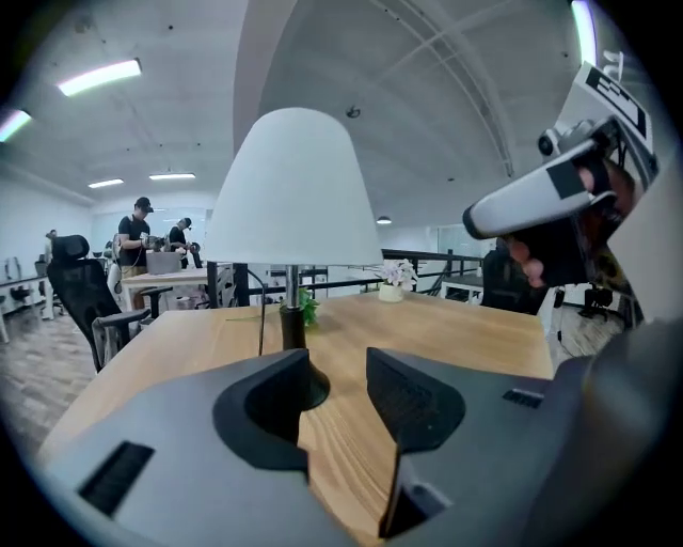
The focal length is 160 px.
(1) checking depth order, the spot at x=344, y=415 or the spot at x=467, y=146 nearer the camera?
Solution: the spot at x=344, y=415
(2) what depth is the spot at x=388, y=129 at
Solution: 112.6 in
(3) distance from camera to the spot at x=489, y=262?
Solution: 26.4 in
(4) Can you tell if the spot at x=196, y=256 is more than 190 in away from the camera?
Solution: no
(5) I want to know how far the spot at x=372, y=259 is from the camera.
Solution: 6.2 in
